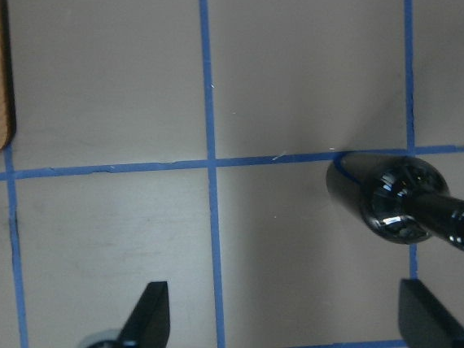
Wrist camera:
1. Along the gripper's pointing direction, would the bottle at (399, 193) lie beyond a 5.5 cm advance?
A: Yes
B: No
A
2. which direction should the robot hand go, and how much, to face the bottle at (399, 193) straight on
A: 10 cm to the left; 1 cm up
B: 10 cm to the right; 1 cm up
B
